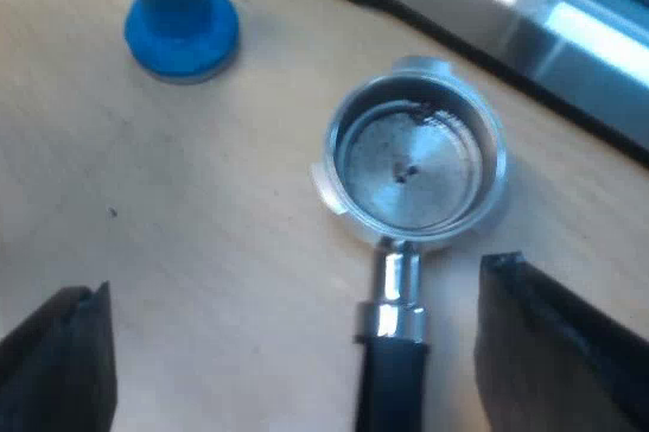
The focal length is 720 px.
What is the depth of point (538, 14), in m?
0.272
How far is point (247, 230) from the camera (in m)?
0.294
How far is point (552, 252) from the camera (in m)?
0.287
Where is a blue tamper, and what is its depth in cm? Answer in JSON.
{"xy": [180, 27], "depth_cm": 30.5}
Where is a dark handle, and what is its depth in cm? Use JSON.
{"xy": [394, 361], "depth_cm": 23.7}
